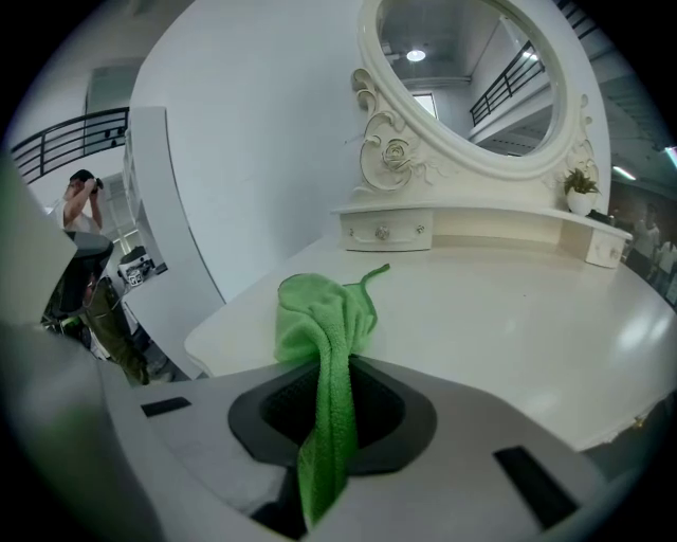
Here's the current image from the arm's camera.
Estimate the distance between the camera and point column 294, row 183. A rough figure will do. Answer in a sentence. The depth is 450 millimeters.
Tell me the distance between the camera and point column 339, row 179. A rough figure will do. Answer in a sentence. It's about 402 millimeters away.
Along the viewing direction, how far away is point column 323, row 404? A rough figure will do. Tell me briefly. Approximately 82 millimeters.
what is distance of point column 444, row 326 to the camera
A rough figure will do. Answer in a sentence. It's 133 millimeters away.
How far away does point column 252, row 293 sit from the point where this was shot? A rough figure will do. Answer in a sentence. I'd say 248 millimeters.
